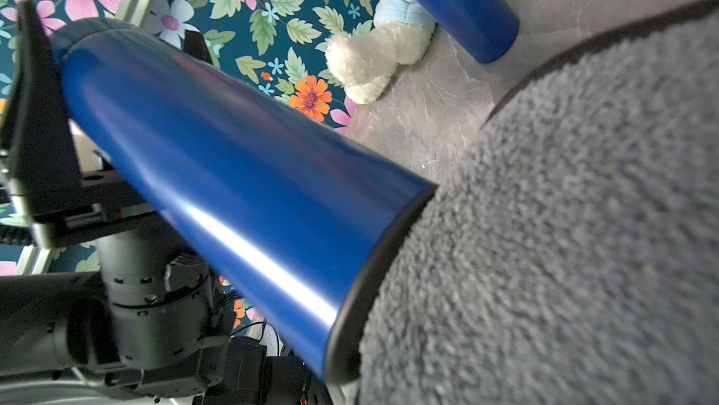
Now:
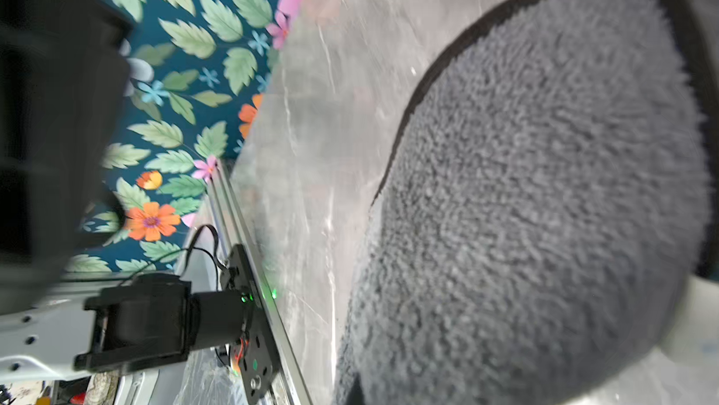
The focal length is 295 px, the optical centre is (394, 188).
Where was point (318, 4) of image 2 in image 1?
[357, 134]
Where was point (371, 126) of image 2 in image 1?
hidden
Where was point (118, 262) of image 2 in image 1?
hidden
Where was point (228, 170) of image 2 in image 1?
hidden
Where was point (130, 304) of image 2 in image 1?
[230, 359]
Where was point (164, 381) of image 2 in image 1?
out of view
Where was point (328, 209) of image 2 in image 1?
hidden
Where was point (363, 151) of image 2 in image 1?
hidden
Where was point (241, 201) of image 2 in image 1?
hidden
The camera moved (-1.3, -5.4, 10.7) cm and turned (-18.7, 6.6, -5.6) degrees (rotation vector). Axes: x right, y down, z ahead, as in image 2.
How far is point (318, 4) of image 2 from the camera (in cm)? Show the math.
Match in image 1: (357, 134)
Lens distortion: small, but non-square pixels can throw off triangulation
Estimated depth ≈ 41.8 cm
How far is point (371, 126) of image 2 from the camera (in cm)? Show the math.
Match in image 1: hidden, so can't triangulate
Estimated depth ≈ 30.0 cm
